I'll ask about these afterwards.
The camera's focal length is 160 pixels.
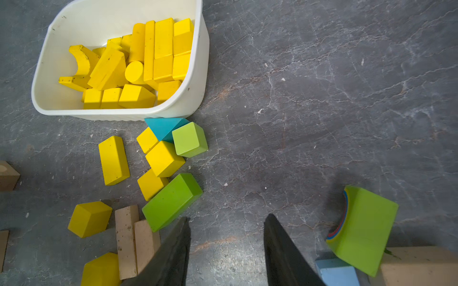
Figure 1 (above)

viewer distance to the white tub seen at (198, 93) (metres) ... 0.20
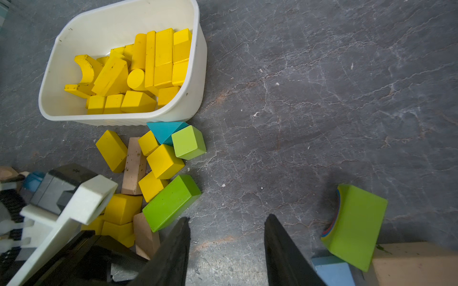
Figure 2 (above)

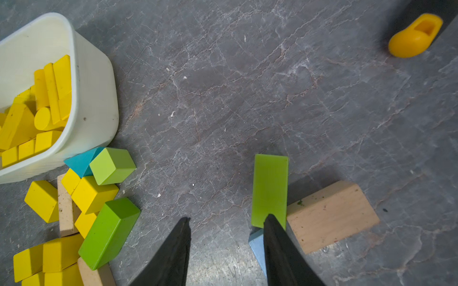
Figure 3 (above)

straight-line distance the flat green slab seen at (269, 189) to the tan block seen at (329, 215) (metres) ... 0.05
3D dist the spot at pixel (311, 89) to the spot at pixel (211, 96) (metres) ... 0.11
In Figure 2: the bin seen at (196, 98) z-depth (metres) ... 0.21
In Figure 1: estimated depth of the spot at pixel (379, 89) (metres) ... 0.18
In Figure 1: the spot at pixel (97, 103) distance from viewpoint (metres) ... 0.23
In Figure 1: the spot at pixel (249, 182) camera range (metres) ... 0.19
